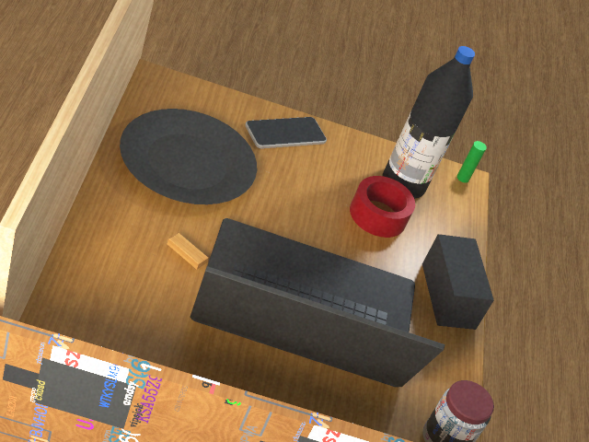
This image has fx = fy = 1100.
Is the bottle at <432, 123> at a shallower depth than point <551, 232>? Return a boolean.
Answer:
true
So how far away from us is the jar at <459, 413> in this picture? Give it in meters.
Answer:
about 1.57 metres
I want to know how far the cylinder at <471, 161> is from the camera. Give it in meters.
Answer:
about 2.09 metres
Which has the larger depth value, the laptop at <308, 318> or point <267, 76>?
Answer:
point <267, 76>
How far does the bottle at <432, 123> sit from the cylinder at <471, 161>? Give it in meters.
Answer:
about 0.20 metres
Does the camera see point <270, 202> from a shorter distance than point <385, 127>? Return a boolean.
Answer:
true
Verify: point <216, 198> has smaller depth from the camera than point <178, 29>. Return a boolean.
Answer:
true
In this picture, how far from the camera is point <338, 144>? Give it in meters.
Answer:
about 2.10 metres
